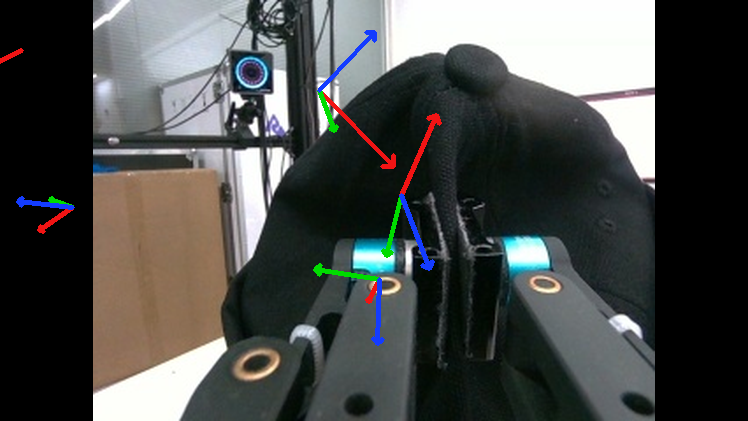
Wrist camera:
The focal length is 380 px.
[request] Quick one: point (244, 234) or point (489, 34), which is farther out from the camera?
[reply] point (489, 34)
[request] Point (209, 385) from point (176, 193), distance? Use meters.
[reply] roughly 1.96 m
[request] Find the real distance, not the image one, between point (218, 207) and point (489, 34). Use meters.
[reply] roughly 2.12 m
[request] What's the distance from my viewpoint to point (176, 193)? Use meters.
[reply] roughly 1.81 m
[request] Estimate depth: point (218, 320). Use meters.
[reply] roughly 2.02 m
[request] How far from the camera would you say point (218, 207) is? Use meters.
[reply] roughly 1.95 m
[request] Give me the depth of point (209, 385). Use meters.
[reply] roughly 0.05 m
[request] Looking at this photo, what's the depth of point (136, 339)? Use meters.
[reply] roughly 1.76 m
